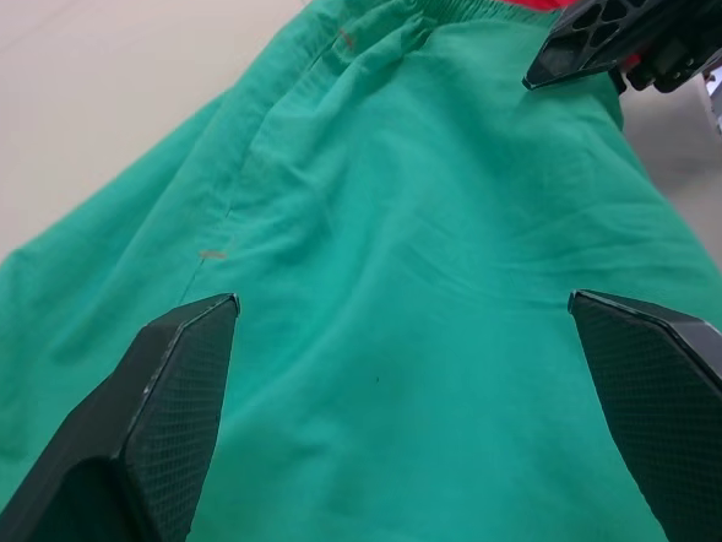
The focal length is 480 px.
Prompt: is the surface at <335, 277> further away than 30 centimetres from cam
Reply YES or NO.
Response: NO

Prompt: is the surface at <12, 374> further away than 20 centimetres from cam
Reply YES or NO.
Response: NO

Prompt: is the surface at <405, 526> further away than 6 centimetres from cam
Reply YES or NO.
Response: YES

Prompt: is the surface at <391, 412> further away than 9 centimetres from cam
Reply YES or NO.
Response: YES

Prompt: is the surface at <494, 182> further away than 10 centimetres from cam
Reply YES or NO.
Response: YES

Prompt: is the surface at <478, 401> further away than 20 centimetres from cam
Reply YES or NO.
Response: NO

